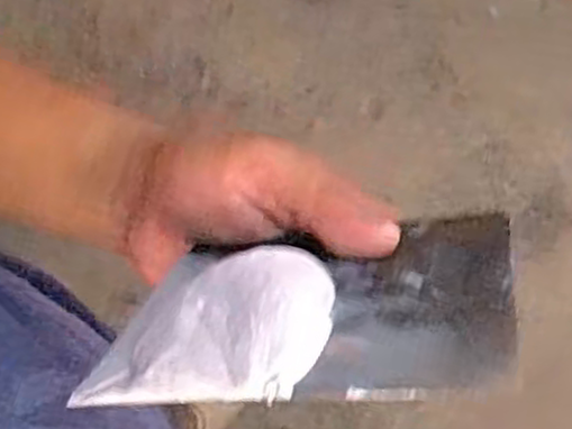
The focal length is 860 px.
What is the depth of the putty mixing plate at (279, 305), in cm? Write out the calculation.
Opposite edges: (72, 393), (516, 336)
Real span ≈ 14.7 cm
Apparent span = √((516 − 72)² + (393 − 336)²) = 448 px
Distance from the camera = focal length × real span ÷ apparent span = 860 × 14.7 ÷ 448 = 28.2 cm
